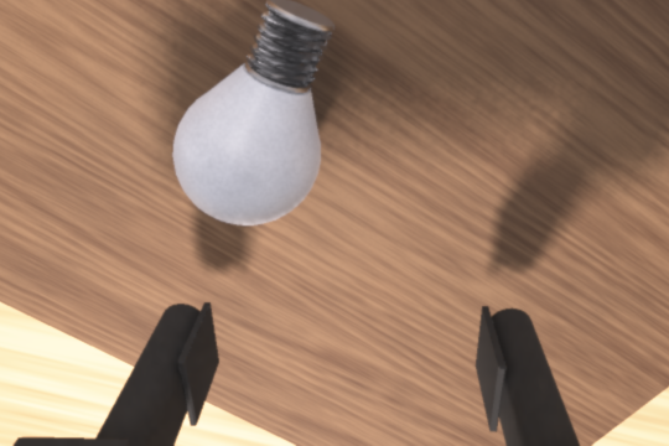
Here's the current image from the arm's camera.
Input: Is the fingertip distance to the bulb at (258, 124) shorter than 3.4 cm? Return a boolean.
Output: False
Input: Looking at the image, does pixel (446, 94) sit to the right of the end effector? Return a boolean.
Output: True
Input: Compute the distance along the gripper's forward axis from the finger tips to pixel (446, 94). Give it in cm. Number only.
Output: 2.2
